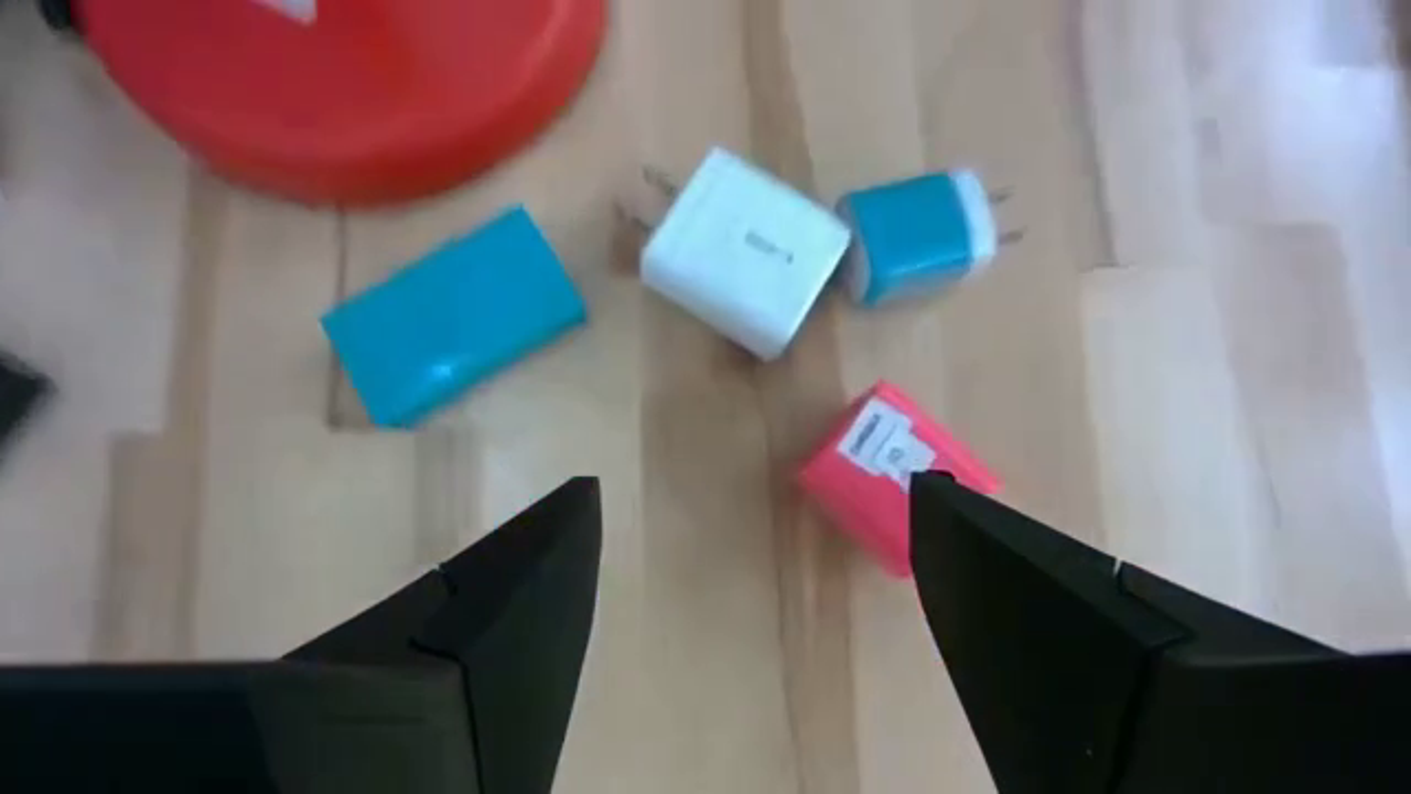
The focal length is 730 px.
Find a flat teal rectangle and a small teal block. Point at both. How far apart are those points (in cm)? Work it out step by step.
Flat teal rectangle: pixel (453, 314), depth ≈ 19.9 cm
Small teal block: pixel (920, 234), depth ≈ 19.7 cm
Gap across the image ≈ 12.9 cm
Depth gap = 19.9 - 19.7 = 0.2 cm
Distance = √(gap across the image² + depth gap²) = √(12.9² + 0.2²) = 12.9 cm
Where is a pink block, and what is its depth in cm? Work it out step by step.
Location: (887, 468)
Edges: (842, 529), (944, 428)
Span in pixels = √((944 - 842)² + (529 - 428)²) = 144 px
True span ≈ 3.7 cm
Depth = focal length · true span / span in pixels = 730 · 3.7 / 144 = 18.8 cm
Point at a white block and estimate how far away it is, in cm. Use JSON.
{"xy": [746, 250], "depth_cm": 19.6}
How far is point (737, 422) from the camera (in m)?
0.217
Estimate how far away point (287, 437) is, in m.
0.209
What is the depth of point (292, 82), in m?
0.193
